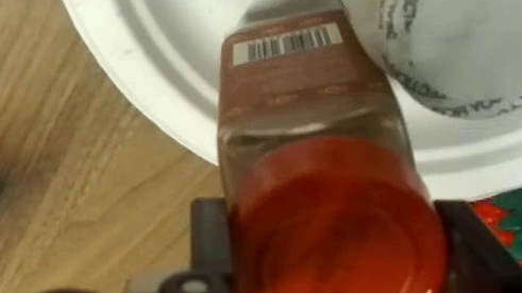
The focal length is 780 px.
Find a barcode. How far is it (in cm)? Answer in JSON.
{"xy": [307, 39], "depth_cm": 20.5}
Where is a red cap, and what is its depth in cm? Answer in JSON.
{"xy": [340, 239], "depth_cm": 15.4}
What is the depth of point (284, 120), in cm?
17.3
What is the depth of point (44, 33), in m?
0.261
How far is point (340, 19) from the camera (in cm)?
21.2
